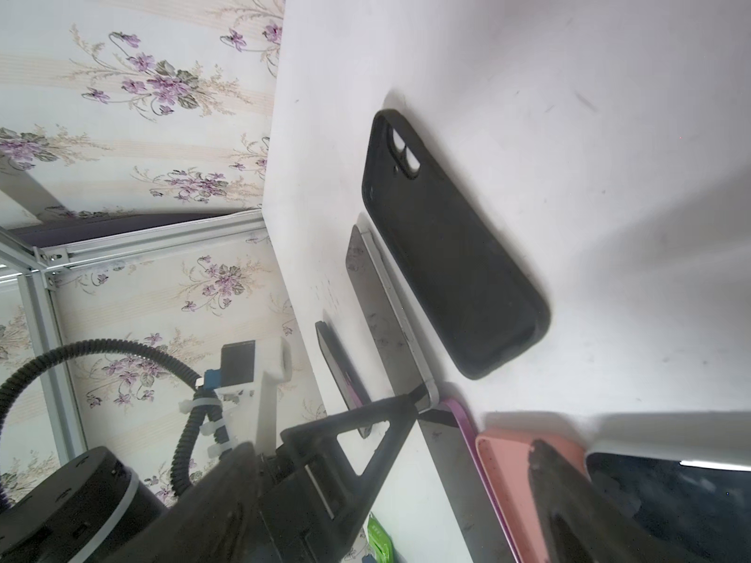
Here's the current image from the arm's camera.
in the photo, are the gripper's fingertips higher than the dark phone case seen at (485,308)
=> no
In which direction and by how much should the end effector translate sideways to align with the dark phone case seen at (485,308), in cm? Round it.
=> 5cm right
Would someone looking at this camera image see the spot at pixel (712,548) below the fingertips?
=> yes
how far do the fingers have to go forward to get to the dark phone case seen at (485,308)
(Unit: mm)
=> 80mm
